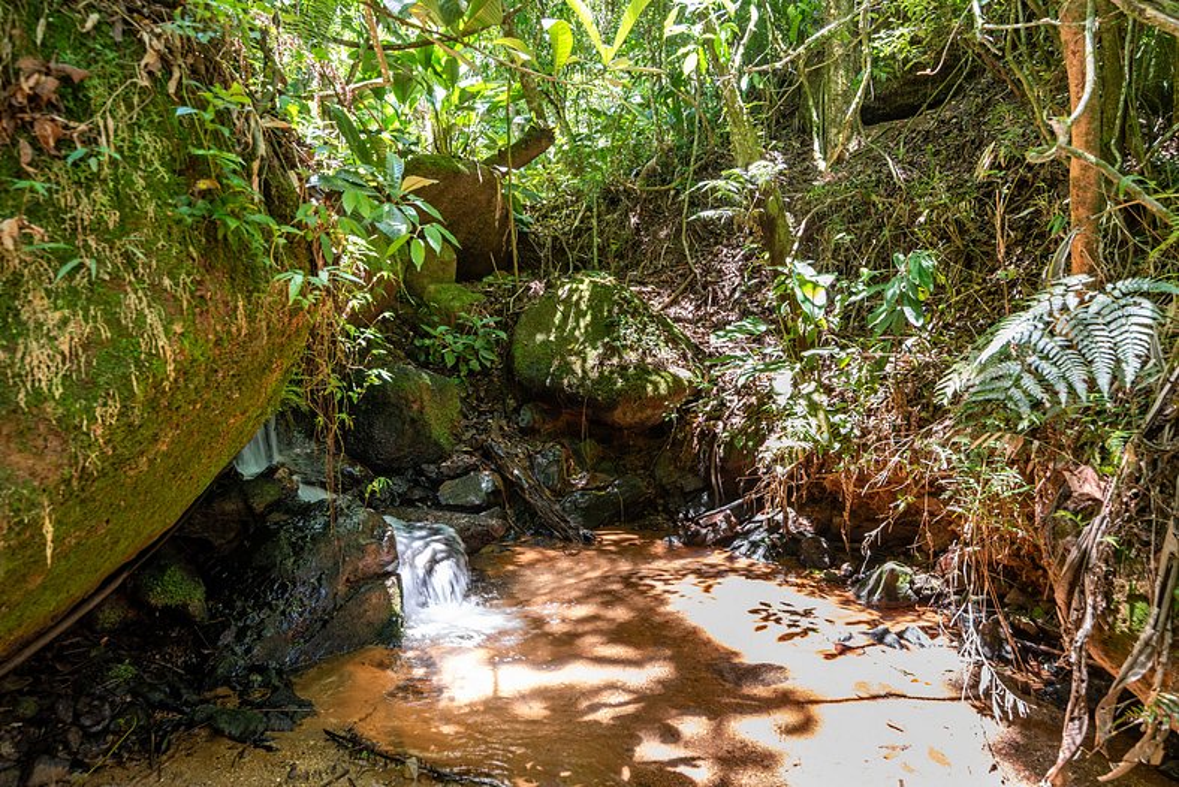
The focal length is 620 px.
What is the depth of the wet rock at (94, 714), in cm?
218.8
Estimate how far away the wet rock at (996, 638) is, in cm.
293.4
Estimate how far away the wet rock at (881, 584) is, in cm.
358.9
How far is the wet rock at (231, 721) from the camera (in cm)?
229.1
